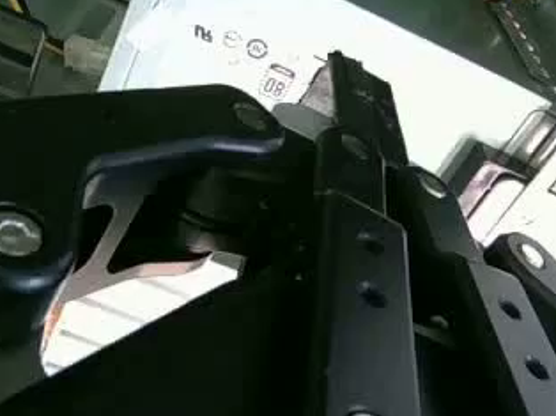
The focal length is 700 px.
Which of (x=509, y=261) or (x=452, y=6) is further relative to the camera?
(x=452, y=6)

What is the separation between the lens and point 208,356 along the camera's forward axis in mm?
77

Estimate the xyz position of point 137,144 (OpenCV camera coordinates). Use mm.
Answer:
(-19, -9, 95)

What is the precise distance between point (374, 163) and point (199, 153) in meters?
0.03

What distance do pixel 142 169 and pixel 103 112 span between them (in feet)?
0.03

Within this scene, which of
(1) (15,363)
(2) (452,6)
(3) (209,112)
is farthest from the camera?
(2) (452,6)

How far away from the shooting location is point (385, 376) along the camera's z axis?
0.237 feet

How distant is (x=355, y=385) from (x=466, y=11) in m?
0.22

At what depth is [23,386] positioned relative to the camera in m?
0.07

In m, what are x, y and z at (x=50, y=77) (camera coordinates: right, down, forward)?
(-0.090, -0.052, 0.276)

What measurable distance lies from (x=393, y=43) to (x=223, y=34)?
0.172ft

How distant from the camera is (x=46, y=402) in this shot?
0.214 ft

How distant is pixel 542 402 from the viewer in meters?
0.08

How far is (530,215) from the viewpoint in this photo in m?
0.23

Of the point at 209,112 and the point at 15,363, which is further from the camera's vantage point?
the point at 209,112

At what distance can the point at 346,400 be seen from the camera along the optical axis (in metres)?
0.07

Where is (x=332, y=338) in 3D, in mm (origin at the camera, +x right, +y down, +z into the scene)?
(6, 13, 74)

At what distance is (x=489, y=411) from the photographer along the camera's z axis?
0.08m

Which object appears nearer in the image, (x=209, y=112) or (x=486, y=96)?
(x=209, y=112)

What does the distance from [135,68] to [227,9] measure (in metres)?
0.04

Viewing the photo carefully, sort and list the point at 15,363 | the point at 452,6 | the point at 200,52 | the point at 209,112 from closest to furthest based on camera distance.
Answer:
the point at 15,363, the point at 209,112, the point at 200,52, the point at 452,6

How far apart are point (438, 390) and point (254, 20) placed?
150 mm

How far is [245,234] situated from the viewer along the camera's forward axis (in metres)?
0.12
